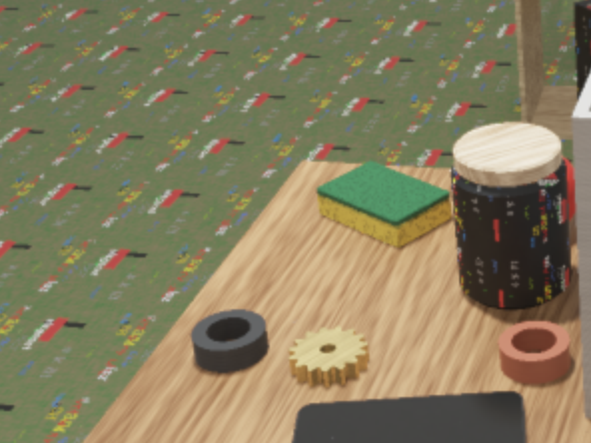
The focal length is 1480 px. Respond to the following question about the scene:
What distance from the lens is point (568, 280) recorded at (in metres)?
1.101

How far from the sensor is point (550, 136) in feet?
3.525

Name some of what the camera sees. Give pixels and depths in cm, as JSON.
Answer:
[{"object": "sponge", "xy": [384, 202], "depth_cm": 121.4}, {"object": "gear", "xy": [328, 356], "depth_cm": 105.2}]

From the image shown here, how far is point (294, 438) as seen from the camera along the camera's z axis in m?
0.984

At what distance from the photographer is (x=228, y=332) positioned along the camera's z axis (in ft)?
3.640

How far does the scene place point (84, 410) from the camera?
2.360m
